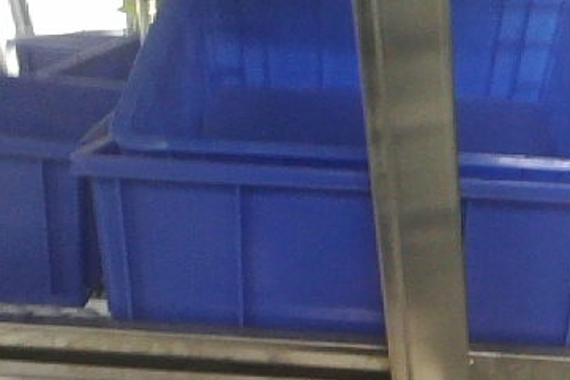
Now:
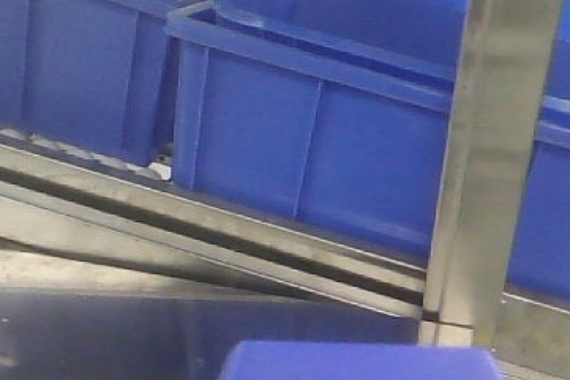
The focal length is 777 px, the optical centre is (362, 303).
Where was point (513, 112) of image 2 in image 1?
[433, 176]
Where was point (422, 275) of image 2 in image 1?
[384, 353]
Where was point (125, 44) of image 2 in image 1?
[37, 193]
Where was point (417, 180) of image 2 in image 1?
[357, 261]
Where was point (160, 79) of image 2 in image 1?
[79, 219]
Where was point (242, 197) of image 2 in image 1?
[185, 317]
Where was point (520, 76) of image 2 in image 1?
[431, 140]
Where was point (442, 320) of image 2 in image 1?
out of view
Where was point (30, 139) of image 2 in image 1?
out of view
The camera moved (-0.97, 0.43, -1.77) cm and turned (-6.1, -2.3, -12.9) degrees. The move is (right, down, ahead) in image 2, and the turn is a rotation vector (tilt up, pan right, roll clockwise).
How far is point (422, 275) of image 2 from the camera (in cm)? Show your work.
Same point in image 1: (384, 353)
Lens distortion: small
Without the rotation = (384, 353) rotated by (6.1, 2.3, 12.9) degrees = (413, 278)
Shift in x = 413 - 422 = -9 px, too small to triangulate
Depth by eye: about 66.4 cm
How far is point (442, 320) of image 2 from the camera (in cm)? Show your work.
Same point in image 1: out of view, so can't triangulate
Depth by eye: about 63.2 cm
